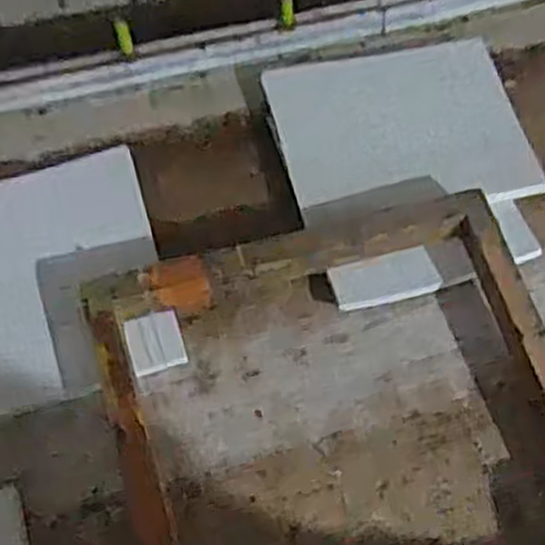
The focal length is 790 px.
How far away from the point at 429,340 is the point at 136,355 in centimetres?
28.4

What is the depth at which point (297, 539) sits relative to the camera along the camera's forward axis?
2.250 ft

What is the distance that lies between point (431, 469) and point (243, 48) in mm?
538

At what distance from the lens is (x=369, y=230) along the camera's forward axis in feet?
2.597

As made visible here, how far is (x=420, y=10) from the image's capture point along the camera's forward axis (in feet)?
3.312

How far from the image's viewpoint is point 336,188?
2.841 ft

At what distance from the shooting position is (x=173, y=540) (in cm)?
64.8

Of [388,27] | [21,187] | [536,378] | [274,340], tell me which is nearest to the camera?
[536,378]

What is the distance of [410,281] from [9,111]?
470mm

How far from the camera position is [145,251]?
846 mm

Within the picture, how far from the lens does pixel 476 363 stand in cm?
75.8

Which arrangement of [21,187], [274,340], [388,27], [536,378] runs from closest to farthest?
[536,378]
[274,340]
[21,187]
[388,27]

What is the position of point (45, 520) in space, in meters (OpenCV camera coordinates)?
(-0.197, 0.216, 0.694)

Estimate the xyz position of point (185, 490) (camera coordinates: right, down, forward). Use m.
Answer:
(-0.078, 0.196, 0.707)

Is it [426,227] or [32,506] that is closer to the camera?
[32,506]

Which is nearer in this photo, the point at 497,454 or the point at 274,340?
the point at 497,454

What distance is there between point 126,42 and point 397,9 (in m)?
0.323

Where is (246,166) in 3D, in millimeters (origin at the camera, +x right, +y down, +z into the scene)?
(-25, -110, 889)

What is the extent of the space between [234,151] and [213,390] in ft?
0.916

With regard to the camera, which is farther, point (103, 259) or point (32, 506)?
point (103, 259)

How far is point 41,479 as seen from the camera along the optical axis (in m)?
0.717

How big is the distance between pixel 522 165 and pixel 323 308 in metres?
0.274

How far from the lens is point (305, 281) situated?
2.605ft
